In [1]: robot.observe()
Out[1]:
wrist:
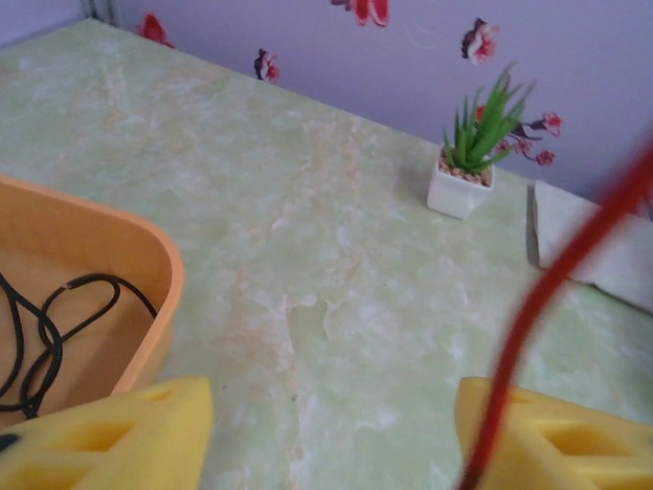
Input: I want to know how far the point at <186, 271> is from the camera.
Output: 0.292 m
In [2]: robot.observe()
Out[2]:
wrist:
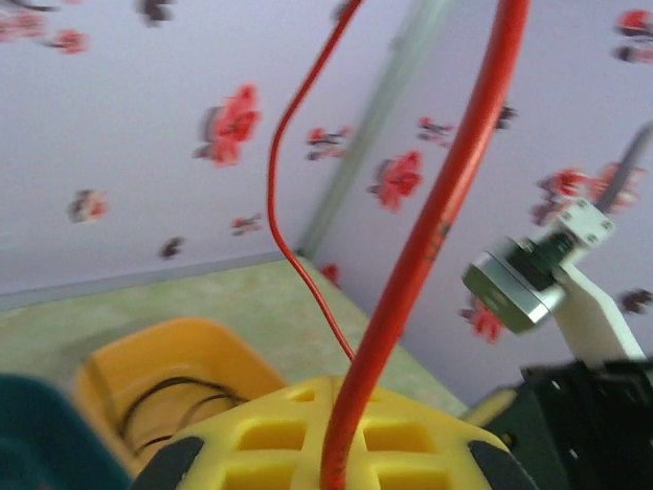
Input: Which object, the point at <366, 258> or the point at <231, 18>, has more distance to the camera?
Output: the point at <366, 258>
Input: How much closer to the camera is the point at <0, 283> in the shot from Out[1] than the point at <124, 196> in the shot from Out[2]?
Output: 0.249 m
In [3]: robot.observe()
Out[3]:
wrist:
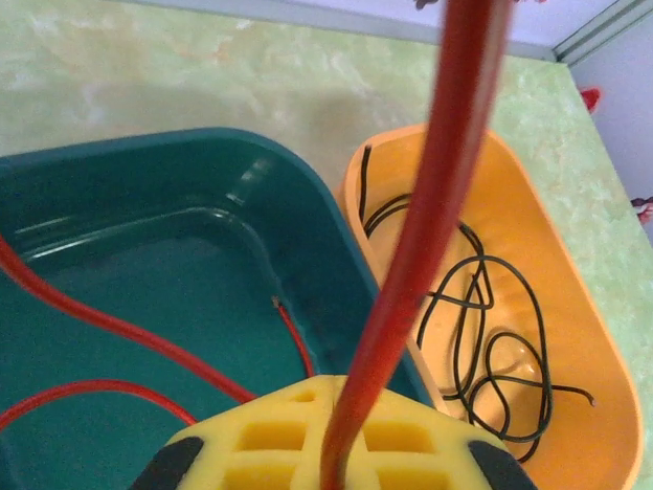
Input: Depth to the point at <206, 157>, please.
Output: 0.181 m
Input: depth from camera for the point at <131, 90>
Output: 0.232 m
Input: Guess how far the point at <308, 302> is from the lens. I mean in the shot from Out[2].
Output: 0.681 m
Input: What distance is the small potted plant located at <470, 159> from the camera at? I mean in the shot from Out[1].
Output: 0.348 m
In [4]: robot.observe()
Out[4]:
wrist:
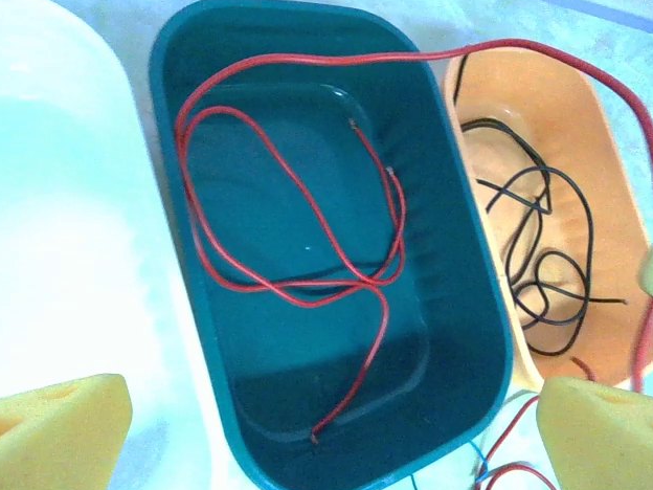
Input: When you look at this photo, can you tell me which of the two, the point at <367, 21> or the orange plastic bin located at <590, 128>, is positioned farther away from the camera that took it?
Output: the orange plastic bin located at <590, 128>
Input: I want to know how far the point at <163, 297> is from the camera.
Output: 0.171 m
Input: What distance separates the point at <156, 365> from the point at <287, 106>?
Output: 0.177 m
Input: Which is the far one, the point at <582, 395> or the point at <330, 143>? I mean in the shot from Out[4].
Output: the point at <330, 143>
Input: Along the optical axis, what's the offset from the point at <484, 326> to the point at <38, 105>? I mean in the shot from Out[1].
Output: 0.076 m
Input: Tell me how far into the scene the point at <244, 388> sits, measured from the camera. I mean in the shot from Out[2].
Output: 0.439 m
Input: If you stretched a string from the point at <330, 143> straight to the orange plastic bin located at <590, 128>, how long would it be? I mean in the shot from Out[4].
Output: 0.215 m
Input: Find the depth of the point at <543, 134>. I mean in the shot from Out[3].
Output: 0.454 m
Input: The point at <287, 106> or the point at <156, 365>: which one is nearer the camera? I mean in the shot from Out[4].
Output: the point at <156, 365>
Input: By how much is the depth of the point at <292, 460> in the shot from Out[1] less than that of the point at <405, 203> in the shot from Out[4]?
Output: 0.059 m
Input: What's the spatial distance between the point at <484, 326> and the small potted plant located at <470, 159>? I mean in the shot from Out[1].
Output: 0.140 m
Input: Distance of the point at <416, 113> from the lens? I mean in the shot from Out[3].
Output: 0.353 m
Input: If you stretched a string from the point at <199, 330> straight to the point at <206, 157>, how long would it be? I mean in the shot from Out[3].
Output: 0.086 m
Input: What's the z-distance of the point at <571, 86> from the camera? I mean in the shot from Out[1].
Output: 0.445 m
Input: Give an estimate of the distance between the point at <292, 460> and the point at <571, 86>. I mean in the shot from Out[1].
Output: 0.466 m
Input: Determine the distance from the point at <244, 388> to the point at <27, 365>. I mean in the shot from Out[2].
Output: 0.204 m
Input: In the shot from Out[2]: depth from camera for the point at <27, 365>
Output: 0.383 m
